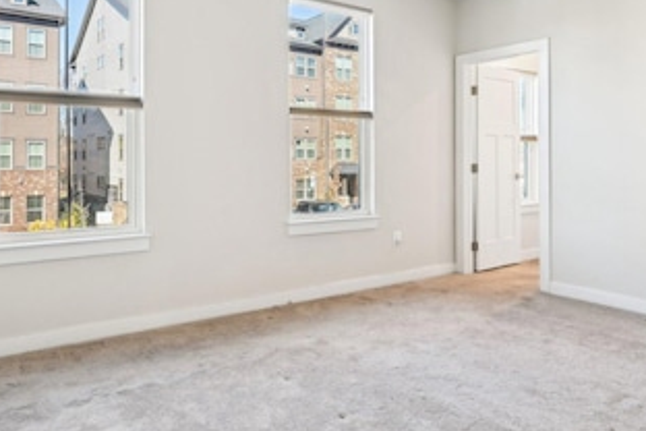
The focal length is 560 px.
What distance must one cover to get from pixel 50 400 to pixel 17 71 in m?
1.87

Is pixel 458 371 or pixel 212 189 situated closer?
pixel 458 371

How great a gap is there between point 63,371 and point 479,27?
4560 millimetres

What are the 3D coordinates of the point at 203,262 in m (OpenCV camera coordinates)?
(-0.86, 0.31, 4.03)

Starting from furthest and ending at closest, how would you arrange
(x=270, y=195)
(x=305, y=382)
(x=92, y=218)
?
(x=270, y=195)
(x=92, y=218)
(x=305, y=382)

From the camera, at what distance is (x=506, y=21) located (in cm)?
512

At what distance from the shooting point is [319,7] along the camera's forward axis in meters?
4.59

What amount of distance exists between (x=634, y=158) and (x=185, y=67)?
343 centimetres

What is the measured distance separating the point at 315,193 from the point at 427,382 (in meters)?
2.07

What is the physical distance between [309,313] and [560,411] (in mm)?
1936

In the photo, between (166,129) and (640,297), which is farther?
(640,297)

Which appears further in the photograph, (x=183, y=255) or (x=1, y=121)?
(x=183, y=255)

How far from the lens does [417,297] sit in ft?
15.9

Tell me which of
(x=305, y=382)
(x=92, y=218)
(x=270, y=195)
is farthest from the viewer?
(x=270, y=195)

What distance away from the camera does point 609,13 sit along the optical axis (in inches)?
173

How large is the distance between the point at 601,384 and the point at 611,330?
1.06 m

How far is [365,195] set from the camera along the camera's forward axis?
5.06 m

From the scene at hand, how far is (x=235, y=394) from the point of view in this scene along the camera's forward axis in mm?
2856

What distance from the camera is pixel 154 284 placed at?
3798mm

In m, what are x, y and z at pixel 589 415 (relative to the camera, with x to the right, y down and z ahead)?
(1.18, 0.87, 2.73)

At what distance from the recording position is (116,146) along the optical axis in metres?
3.65

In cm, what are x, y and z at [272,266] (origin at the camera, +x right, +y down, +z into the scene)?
(-41, 37, 442)

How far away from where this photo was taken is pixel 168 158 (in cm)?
377
